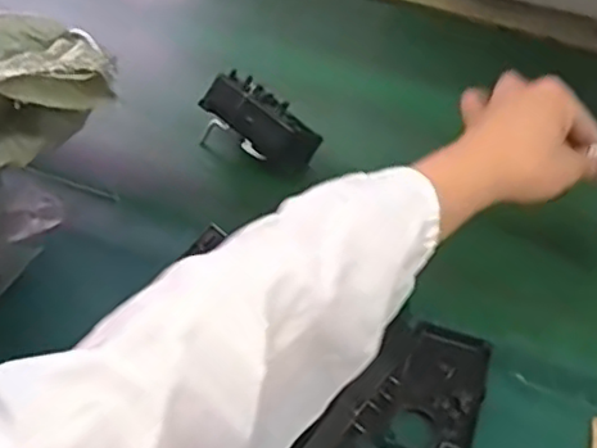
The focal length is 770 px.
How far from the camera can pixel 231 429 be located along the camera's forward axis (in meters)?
0.368

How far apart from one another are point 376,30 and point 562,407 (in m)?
0.554

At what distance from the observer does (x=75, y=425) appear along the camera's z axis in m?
0.322

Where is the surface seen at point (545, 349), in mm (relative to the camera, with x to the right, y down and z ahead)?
(195, 100, 613)

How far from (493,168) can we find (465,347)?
0.165 metres

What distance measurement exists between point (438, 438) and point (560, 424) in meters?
0.091

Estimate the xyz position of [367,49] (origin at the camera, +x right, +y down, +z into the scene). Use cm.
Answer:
(8.8, -22.2, 98.1)

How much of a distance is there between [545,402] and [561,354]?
0.179 ft

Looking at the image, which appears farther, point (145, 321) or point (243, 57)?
point (243, 57)

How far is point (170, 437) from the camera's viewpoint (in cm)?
33.8

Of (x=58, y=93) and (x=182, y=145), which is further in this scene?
(x=182, y=145)

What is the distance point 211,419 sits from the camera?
35.4 cm

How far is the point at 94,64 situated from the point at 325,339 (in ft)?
0.787

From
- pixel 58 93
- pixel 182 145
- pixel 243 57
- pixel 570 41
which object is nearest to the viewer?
pixel 58 93

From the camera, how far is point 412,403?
1.856 feet

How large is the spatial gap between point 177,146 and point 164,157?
1.6 cm

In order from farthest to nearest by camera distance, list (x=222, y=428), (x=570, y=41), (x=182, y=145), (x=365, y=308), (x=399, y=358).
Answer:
1. (x=570, y=41)
2. (x=182, y=145)
3. (x=399, y=358)
4. (x=365, y=308)
5. (x=222, y=428)

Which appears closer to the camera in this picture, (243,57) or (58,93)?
(58,93)

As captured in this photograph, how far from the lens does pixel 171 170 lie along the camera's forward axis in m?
0.765

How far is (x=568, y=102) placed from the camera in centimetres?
55.2

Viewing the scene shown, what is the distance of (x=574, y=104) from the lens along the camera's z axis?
0.554m

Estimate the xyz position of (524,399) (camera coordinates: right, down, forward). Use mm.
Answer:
(166, 129, 568)

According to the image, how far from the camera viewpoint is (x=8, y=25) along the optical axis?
572mm
